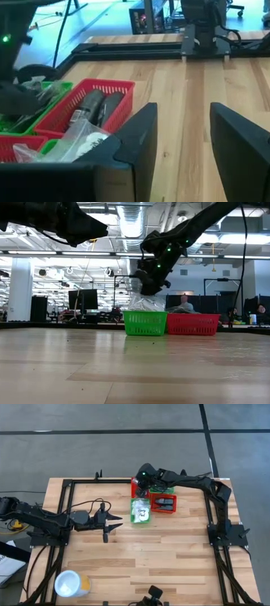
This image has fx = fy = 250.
Figure out the distance from the fingertips to the bins at (118, 111).
Answer:
30.8 cm
